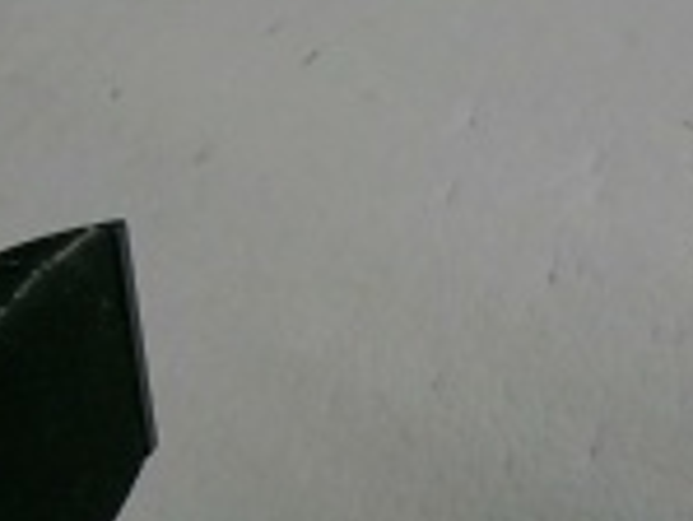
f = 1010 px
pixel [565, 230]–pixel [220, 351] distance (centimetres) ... 6.5
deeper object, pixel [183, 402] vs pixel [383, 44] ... pixel [383, 44]
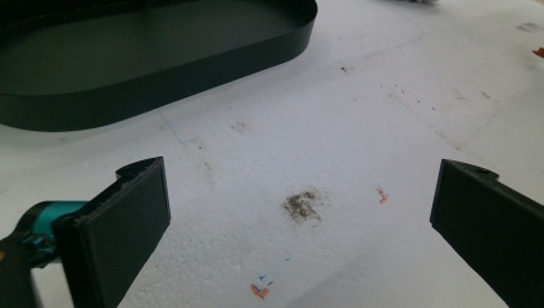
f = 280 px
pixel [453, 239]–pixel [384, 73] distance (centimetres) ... 23.5
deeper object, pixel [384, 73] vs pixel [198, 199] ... pixel [384, 73]
